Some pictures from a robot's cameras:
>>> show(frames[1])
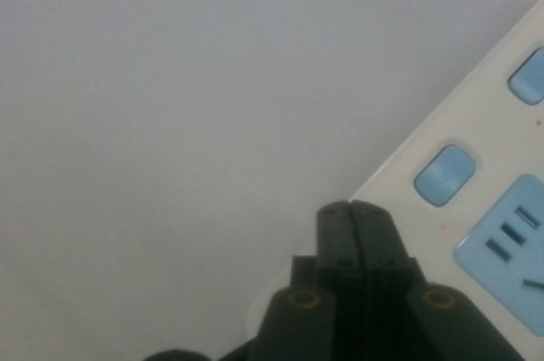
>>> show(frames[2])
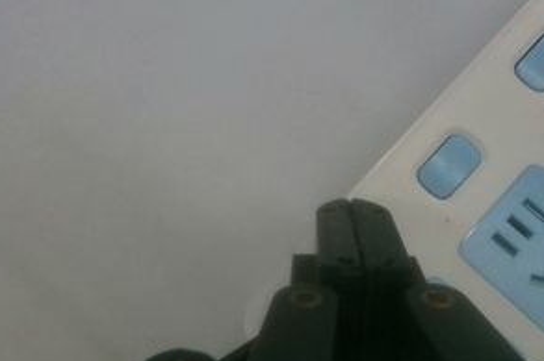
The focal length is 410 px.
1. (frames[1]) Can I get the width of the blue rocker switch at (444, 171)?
~11 mm
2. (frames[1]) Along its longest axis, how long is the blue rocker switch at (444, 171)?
~18 mm
